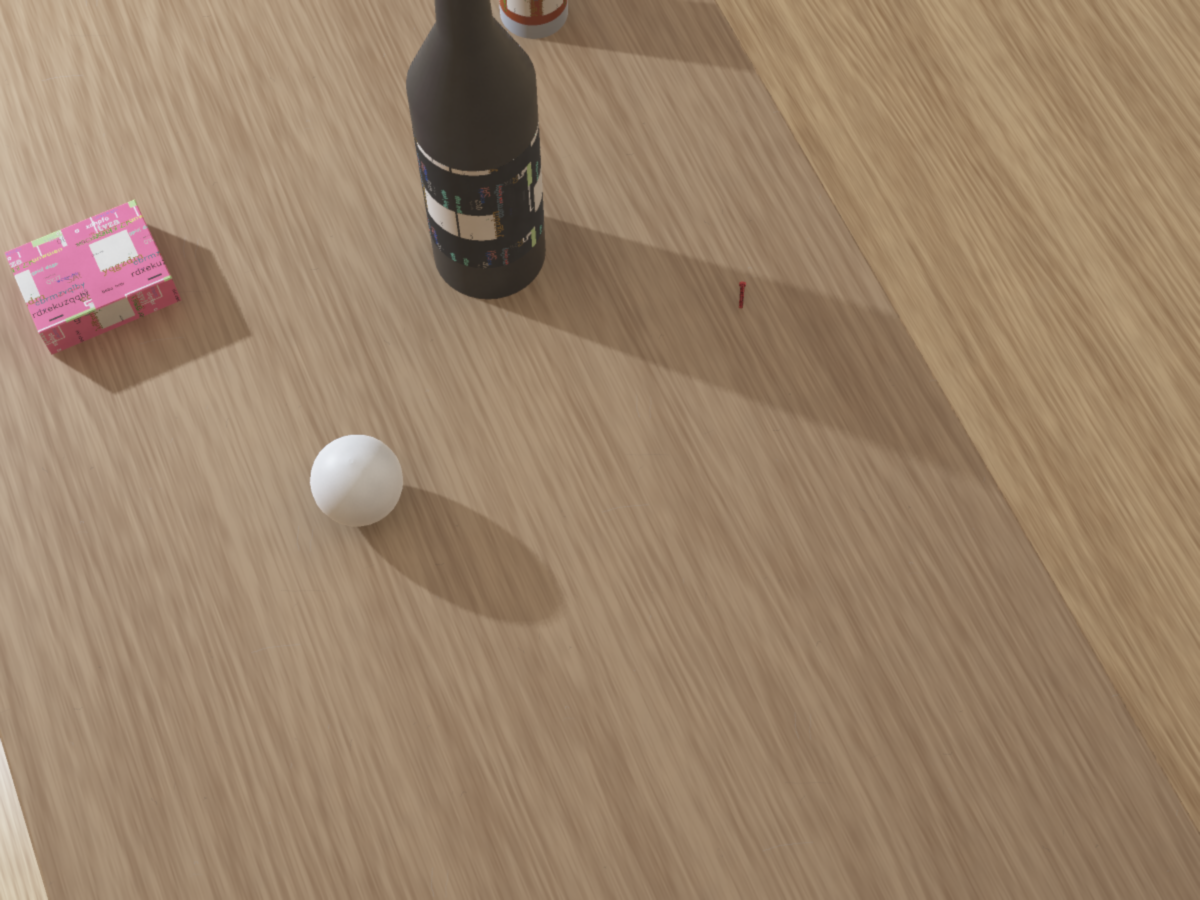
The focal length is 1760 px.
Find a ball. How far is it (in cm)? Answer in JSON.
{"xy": [356, 480], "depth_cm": 106.3}
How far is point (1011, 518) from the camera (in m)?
1.110
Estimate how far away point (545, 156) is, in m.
1.227
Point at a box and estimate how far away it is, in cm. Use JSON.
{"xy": [92, 277], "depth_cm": 115.2}
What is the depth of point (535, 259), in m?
1.166
